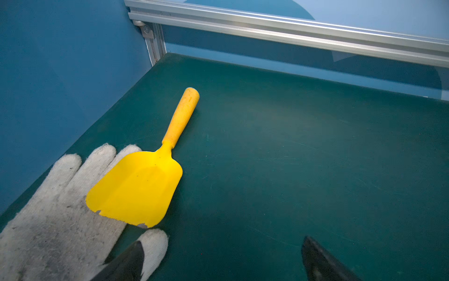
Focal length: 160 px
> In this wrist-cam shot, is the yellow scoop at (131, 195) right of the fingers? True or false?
false
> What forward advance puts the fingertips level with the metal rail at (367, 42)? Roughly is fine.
roughly 25 centimetres
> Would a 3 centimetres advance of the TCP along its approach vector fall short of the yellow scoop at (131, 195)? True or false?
true
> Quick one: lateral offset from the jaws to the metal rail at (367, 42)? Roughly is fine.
right: 25 centimetres
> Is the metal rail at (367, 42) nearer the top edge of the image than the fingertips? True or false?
true
